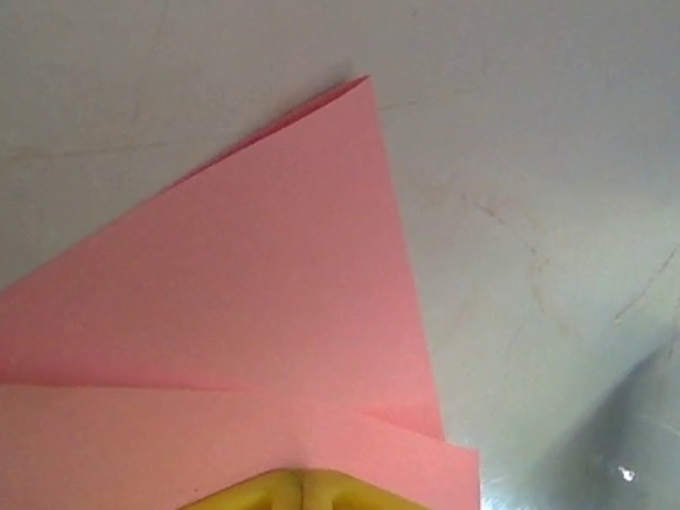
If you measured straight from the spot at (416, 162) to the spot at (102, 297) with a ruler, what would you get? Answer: roughly 4.6 cm
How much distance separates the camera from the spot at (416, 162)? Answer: roughly 9.2 cm
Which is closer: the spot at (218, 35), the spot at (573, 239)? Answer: the spot at (218, 35)
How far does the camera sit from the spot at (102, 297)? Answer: roughly 6.5 cm
